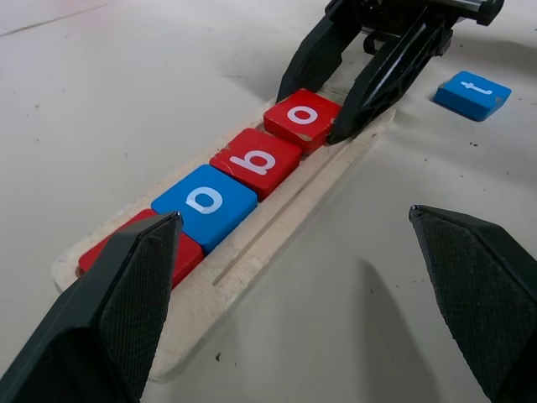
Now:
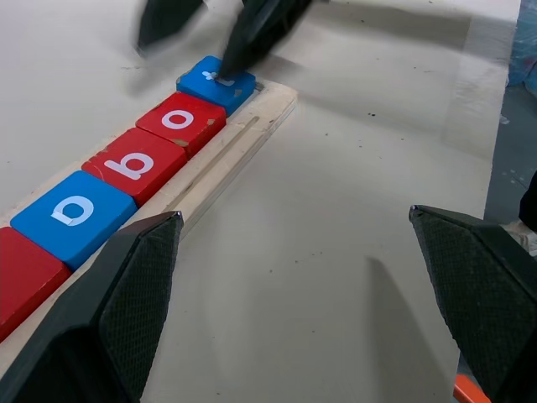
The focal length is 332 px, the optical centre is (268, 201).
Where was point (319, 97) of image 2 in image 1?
[417, 116]
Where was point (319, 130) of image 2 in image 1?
[419, 148]
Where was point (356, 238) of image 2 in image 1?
hidden
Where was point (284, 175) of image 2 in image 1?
[389, 188]
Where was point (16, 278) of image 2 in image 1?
hidden
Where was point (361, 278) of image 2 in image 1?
hidden
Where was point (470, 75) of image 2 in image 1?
out of view
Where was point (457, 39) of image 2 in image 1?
out of view
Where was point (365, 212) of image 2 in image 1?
hidden
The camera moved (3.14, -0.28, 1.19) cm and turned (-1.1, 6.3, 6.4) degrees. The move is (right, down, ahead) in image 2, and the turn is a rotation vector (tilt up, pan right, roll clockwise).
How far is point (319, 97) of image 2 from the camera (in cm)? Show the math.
In image 1: (417, 116)
Lens distortion: small
With the camera's turn undone = (417, 116) rotated by (1.1, -6.3, -6.4) degrees = (366, 99)
Disparity in x = 366 - 319 = 47 px
Pixels from centre = 366 - 268 = 98 px
Depth = (focal length * move right - pixels from centre * move ahead) / disparity = (332 * 3.14 - 98 * 1.19) / 47 = (1042.48 - 116.62) / 47 = 925.86 / 47 = 19.7 cm
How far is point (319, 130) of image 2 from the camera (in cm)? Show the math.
In image 1: (419, 148)
Lens distortion: small
With the camera's turn undone = (419, 148) rotated by (1.1, -6.3, -6.4) degrees = (371, 130)
Disparity in x = 371 - 319 = 52 px
Pixels from centre = 371 - 268 = 103 px
Depth = (focal length * move right - pixels from centre * move ahead) / disparity = (332 * 3.14 - 103 * 1.19) / 52 = (1042.48 - 122.57) / 52 = 919.91 / 52 = 17.7 cm
